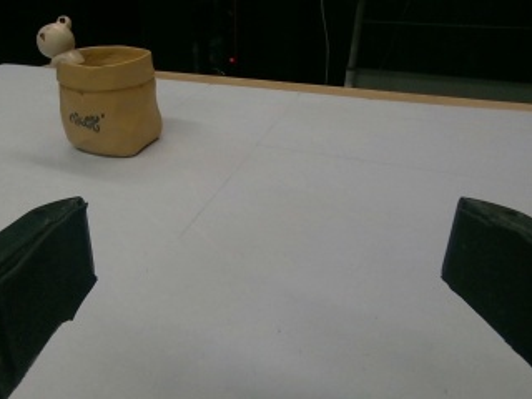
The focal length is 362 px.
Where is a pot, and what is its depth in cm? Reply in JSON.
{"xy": [110, 100], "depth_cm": 27.9}
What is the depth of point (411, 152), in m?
0.300
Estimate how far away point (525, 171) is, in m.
0.267
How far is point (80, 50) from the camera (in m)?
0.299
